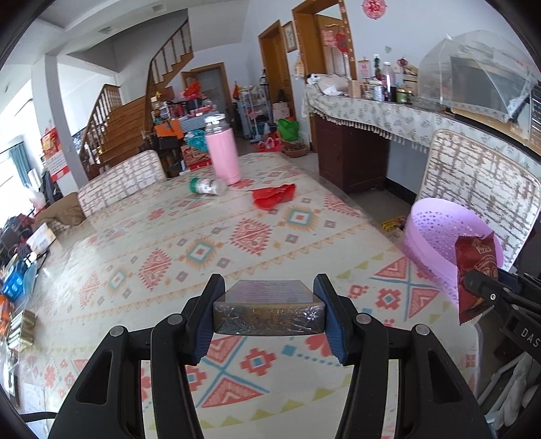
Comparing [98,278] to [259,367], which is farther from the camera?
[98,278]

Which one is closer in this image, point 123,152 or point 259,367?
point 259,367

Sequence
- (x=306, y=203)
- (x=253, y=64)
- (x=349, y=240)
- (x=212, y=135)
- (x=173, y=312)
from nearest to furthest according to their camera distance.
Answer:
(x=173, y=312), (x=349, y=240), (x=306, y=203), (x=212, y=135), (x=253, y=64)

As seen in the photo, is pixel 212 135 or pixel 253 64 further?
pixel 253 64

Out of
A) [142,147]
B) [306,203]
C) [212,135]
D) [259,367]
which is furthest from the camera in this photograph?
[142,147]

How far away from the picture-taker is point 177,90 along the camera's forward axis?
2680 millimetres

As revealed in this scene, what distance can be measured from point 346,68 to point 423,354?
10.103 feet

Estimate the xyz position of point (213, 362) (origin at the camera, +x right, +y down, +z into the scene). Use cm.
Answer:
(-6.2, 15.3, 18.8)

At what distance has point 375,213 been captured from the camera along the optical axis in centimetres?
151.5

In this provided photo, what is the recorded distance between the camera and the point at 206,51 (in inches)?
130.42

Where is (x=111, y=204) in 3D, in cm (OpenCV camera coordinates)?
(-62.9, -8.2, 64.8)

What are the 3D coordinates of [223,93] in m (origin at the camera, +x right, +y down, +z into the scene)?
(-1.106, -3.142, 4.149)

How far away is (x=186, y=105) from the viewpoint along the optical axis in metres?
2.67

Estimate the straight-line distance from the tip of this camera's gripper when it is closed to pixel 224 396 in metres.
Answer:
0.15

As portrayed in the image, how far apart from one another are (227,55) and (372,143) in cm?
422.1

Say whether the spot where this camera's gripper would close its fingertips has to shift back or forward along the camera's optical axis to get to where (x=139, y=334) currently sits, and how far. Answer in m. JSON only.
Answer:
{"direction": "back", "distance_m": 0.064}

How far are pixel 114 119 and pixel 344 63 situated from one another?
14.317 ft

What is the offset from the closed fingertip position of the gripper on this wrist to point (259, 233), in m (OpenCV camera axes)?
(-0.018, -0.020, 0.226)

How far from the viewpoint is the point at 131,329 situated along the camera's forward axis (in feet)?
0.74

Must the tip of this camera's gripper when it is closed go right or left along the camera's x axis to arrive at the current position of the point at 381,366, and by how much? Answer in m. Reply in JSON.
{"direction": "right", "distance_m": 0.036}

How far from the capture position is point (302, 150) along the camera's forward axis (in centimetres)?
273.5

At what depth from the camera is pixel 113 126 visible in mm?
2962

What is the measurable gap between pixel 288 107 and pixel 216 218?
11.807 ft

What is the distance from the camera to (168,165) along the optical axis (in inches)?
102.39

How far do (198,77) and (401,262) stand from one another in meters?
5.30

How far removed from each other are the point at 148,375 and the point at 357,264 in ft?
1.03

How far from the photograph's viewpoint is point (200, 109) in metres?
2.54
